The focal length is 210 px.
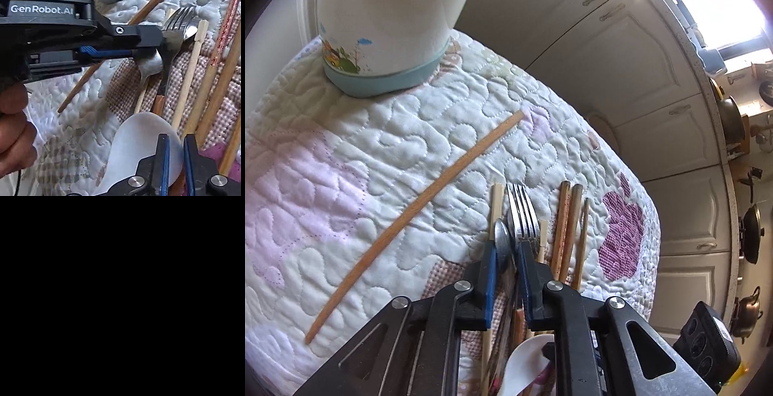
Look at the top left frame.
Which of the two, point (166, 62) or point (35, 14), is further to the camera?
point (166, 62)

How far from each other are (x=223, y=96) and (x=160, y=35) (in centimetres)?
7.3

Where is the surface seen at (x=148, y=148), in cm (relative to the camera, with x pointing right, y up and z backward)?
(1.7, -3.3, -13.0)

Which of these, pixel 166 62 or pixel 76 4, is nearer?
pixel 76 4

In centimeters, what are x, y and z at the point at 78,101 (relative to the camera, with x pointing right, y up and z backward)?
(-5.0, -0.5, -24.2)

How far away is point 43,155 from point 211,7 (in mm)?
267

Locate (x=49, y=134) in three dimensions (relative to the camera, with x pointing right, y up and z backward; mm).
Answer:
(-100, -50, -270)

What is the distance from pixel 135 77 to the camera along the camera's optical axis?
7.34 inches

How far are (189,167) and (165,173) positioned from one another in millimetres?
12

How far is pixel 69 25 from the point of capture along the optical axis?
9.6cm

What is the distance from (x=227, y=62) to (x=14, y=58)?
143 mm

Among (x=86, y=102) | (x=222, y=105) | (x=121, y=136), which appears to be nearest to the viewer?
(x=222, y=105)

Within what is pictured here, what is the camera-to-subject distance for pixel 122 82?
0.20 m

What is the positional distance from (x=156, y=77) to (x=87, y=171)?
111mm

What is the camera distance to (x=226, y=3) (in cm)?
14.6

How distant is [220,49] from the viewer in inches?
5.28

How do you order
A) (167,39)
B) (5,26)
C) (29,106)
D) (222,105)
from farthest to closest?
(29,106), (167,39), (222,105), (5,26)

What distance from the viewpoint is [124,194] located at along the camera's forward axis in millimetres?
73

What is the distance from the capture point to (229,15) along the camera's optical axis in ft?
0.45

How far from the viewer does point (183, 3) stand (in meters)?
0.18

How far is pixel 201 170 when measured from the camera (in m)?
0.08

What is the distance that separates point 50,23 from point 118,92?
0.11m

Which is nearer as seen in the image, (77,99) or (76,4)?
(76,4)
